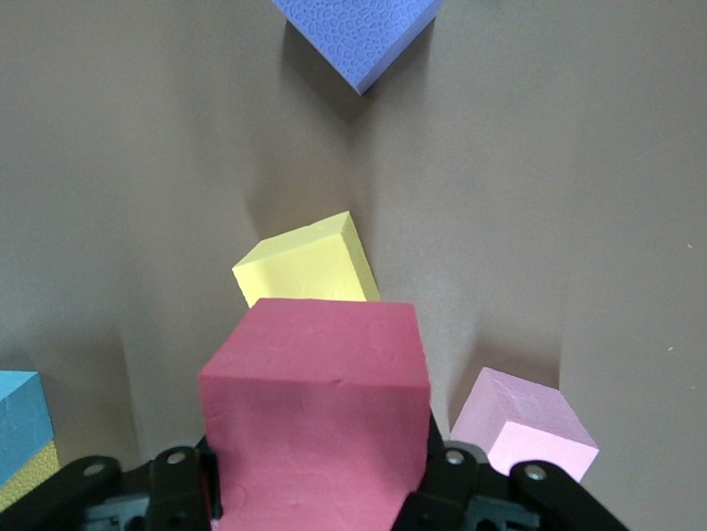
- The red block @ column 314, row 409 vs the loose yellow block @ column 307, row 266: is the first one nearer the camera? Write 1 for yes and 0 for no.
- 1
